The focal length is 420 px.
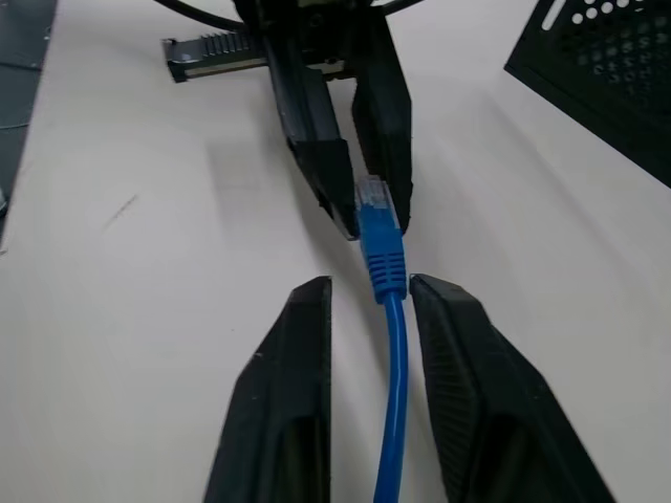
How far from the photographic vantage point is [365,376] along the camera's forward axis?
0.14 metres

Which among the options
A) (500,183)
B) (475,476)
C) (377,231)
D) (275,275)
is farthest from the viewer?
(500,183)

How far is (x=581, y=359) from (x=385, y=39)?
14.0 cm

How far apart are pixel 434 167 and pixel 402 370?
13.7cm

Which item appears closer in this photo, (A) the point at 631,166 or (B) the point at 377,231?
(B) the point at 377,231

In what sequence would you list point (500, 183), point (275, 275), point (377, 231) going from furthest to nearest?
point (500, 183), point (275, 275), point (377, 231)

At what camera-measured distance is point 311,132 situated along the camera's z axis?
0.12 metres

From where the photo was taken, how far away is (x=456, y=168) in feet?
0.69

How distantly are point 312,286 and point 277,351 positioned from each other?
0.02 meters

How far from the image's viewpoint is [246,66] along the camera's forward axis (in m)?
0.15

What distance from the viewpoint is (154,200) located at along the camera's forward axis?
172mm

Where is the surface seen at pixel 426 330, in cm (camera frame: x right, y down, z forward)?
(2.0, 1.7, 8.6)

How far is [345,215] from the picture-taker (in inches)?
4.90

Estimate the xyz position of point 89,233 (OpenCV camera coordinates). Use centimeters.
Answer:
(-9.4, -0.7, 16.0)

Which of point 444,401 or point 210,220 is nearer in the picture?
point 444,401

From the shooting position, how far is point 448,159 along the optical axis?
0.21 metres

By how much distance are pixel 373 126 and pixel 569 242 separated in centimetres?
12.3

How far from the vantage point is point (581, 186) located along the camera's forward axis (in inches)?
8.63

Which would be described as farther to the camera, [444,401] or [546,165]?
[546,165]

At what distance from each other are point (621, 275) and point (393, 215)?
13.6cm

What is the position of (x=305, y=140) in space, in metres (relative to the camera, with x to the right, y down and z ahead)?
(-0.007, -0.033, 0.124)

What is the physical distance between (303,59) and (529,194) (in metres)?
0.14

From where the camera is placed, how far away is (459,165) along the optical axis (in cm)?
21.2
